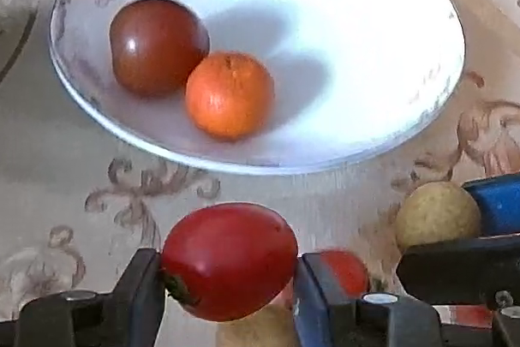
Query: If you ran np.fliplr on the photo, which side would the dark red tomato at (158, 46) appear on, left or right?
Result: right
Query: Turn this picture through a half turn: is the dark red tomato at (158, 46) then on the right or left of it?
Result: right
